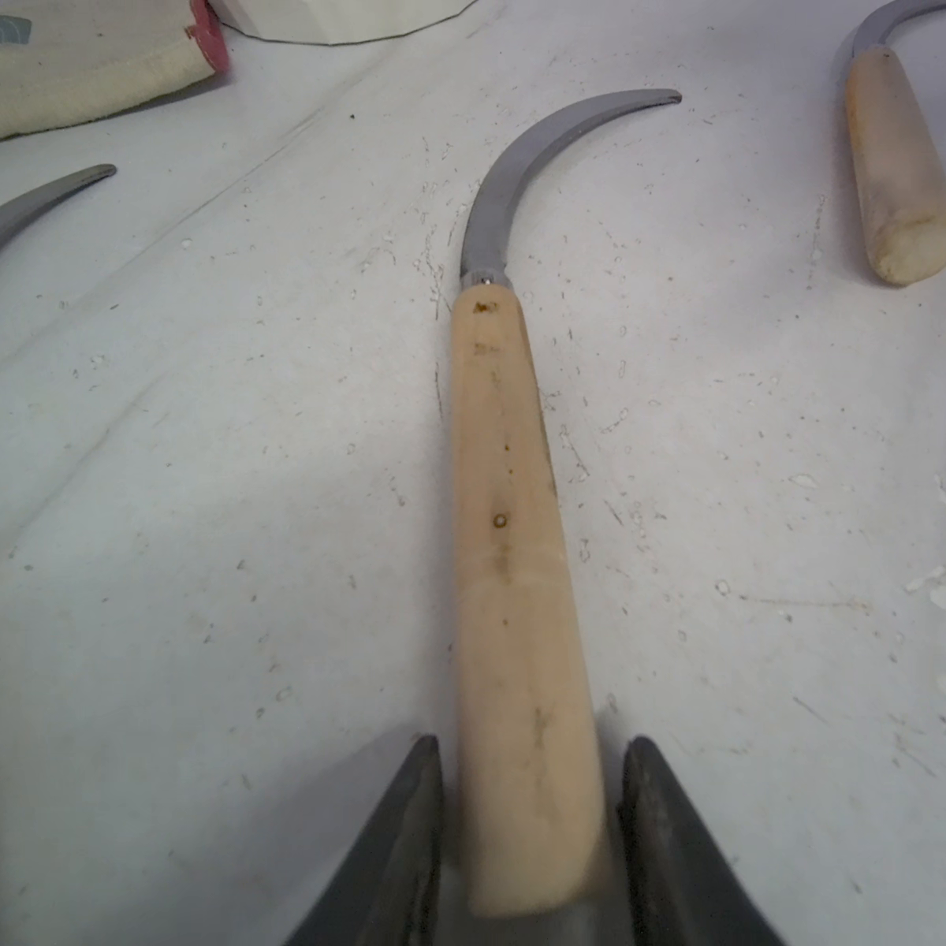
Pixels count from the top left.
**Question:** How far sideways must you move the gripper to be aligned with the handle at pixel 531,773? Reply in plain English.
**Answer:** 2 millimetres left to line up with the handle at pixel 531,773.

